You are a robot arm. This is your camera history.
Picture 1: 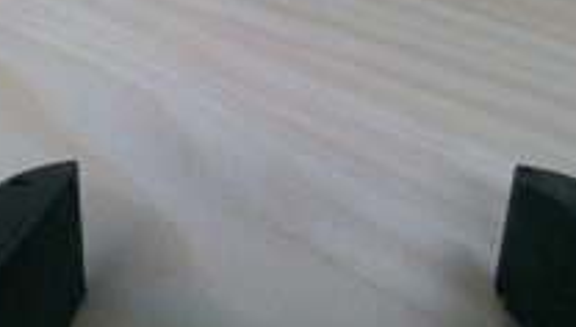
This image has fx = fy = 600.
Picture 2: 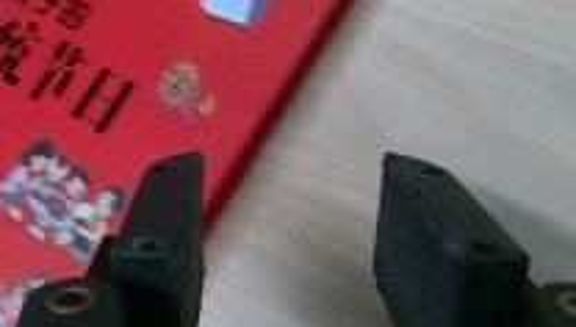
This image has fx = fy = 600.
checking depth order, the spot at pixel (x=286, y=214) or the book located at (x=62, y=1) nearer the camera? the spot at pixel (x=286, y=214)
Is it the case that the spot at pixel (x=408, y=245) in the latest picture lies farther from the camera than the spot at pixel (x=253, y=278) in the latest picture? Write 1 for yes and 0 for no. 0
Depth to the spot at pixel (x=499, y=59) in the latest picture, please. 0.136 meters
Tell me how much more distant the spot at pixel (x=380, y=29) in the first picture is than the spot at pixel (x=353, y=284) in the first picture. 0.029 meters
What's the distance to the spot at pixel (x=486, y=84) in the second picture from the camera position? 0.135 meters
